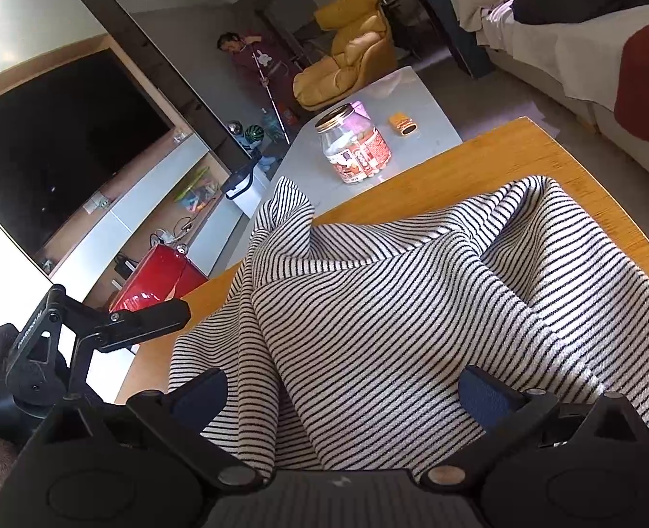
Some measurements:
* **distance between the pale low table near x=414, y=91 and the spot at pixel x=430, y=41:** 11 ft
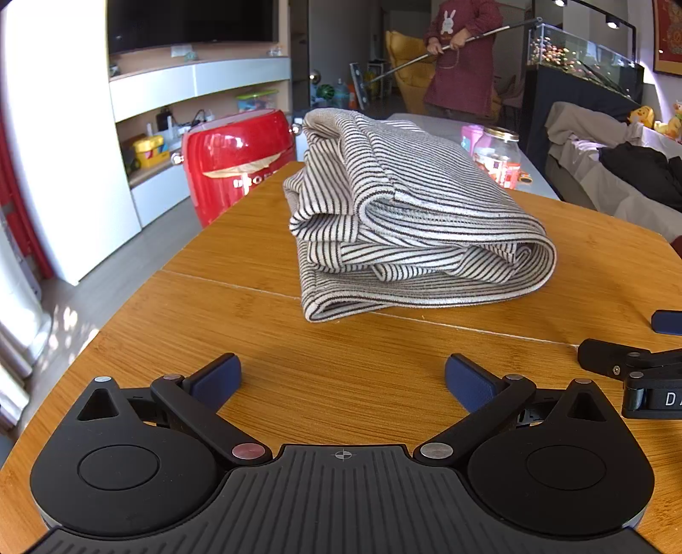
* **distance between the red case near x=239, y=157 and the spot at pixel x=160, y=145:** 4 ft
